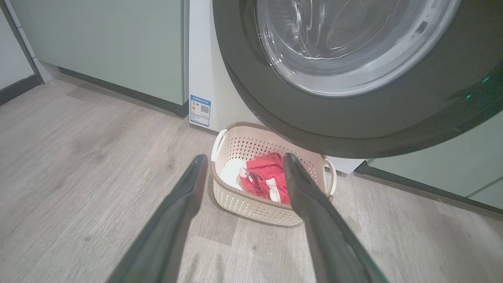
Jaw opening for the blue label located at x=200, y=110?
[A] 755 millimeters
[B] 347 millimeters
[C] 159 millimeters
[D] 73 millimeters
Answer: [D] 73 millimeters
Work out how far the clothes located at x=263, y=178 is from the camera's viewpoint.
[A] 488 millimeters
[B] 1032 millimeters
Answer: [A] 488 millimeters
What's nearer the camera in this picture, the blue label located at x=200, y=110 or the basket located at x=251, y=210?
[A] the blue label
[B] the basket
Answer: [B] the basket
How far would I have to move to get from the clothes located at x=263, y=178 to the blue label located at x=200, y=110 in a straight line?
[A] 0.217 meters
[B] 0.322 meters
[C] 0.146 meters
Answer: [B] 0.322 meters
